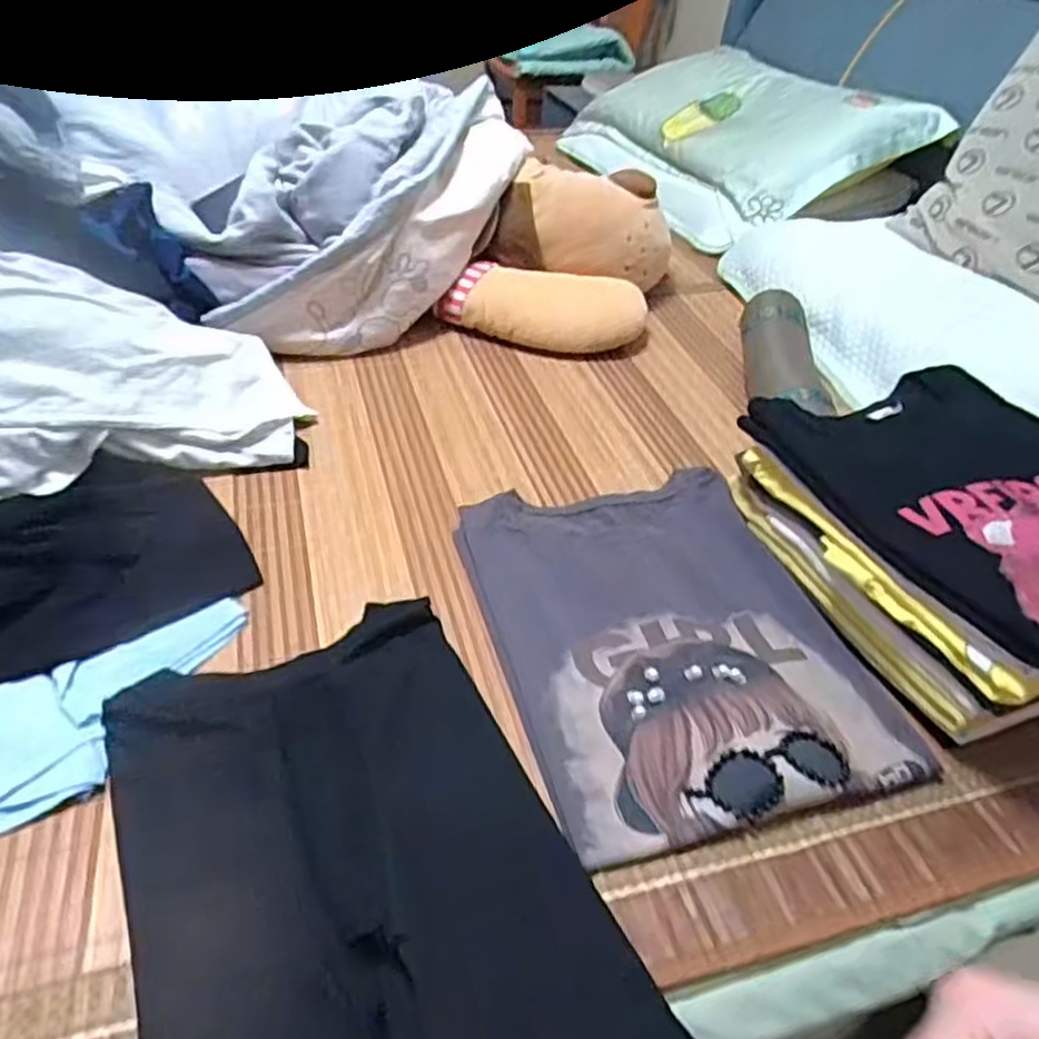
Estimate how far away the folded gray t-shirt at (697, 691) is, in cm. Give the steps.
Edges: (505, 492), (640, 860)
Physical size ≈ 32.8 cm
Size in pixels = √((640 − 505)² + (860 − 492)²) = 392 px
Focal length ≈ 780 px
Distance from the camera = focal length × physical size / size in pixels = 780 × 32.8 / 392 = 65.3 cm
